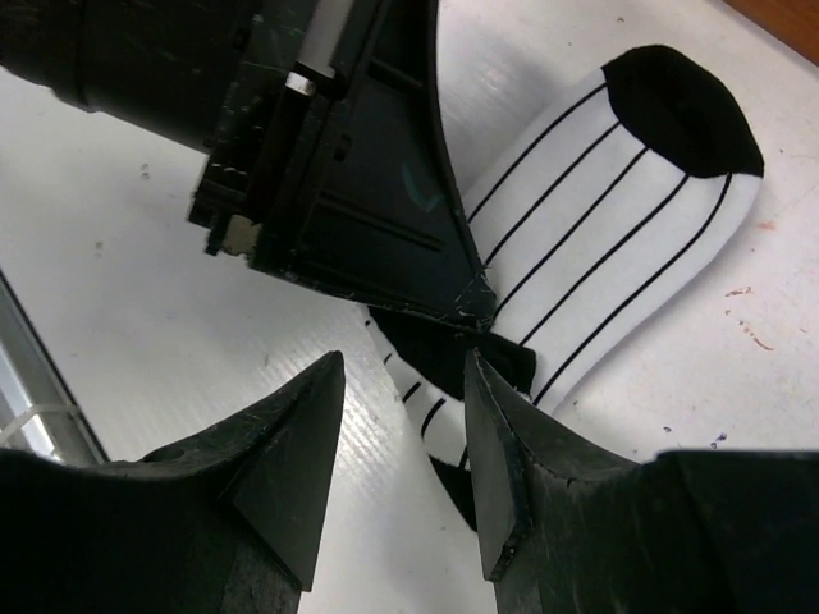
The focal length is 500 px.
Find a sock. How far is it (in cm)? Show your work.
Position in the image: (623, 188)
Edge pixels: (413, 421), (719, 81)
Size in pixels = √((719 - 413)² + (421 - 81)²) = 457 px
Actual size ≈ 16.8 cm
Depth = focal length × actual size / size in pixels = 500 × 16.8 / 457 = 18.4 cm
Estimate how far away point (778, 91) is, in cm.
18.9
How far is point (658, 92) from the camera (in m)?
0.188
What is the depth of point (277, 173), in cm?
12.4
